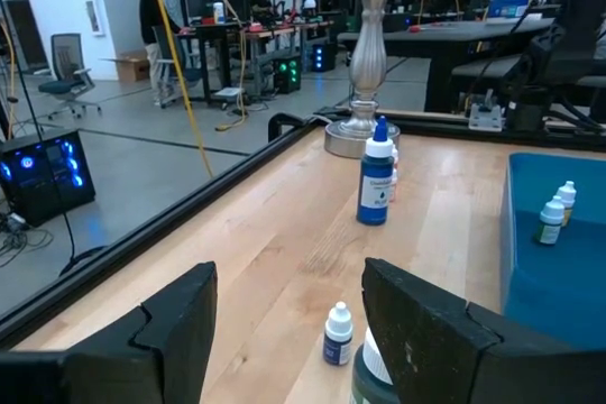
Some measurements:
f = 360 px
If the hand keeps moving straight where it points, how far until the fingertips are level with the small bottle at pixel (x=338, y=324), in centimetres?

9.8 centimetres from the fingertips.

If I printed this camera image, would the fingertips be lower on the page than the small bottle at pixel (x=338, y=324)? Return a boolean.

False.

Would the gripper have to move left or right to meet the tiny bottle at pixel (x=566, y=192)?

Confirmed: right.

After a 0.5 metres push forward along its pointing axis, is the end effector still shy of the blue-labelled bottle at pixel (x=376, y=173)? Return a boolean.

False

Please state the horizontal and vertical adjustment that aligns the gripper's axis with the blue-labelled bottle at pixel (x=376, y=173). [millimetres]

Go 120 millimetres right and 44 millimetres down.

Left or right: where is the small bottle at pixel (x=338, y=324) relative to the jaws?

For the small bottle at pixel (x=338, y=324), it's right.

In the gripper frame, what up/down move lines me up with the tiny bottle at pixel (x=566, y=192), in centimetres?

Shift 5.5 centimetres down.

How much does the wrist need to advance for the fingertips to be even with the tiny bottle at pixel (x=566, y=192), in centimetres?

That'd be 24.7 centimetres.

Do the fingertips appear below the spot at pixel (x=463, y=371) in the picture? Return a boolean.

False.

